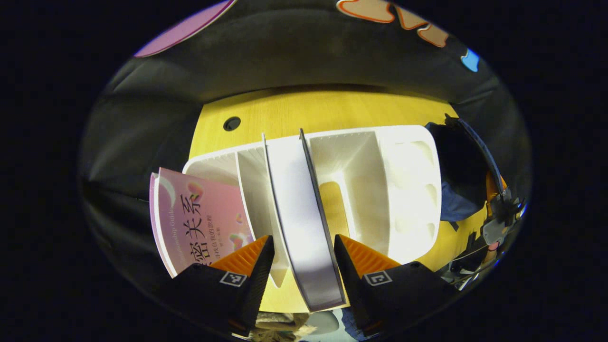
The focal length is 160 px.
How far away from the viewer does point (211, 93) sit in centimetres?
30.1

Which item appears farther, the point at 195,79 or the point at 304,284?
the point at 195,79

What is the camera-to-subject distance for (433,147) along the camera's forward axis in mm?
151

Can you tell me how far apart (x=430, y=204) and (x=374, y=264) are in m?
0.148

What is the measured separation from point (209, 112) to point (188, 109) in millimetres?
79

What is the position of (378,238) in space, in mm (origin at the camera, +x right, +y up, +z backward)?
(108, -108, -187)

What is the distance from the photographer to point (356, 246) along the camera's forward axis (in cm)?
11.1

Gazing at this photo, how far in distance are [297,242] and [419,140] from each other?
0.661 ft

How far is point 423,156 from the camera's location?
0.159 meters

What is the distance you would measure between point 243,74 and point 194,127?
0.976ft

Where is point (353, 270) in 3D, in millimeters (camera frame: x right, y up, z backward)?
(33, -73, -78)

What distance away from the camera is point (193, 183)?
134 mm

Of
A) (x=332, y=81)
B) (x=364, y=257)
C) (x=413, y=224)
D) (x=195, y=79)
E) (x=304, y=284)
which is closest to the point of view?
(x=364, y=257)

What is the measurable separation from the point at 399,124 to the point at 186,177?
515 mm

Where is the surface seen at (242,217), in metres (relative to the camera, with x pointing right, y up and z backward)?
(-0.094, -0.075, -0.205)

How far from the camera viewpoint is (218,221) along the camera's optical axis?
0.156m

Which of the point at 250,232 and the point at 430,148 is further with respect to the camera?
the point at 250,232

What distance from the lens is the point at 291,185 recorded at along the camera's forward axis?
14.4cm

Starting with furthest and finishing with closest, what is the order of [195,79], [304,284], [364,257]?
[195,79] > [304,284] > [364,257]

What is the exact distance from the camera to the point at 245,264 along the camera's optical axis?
0.085 meters

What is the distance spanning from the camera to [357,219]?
0.945 feet

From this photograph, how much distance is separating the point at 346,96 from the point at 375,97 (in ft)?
0.336
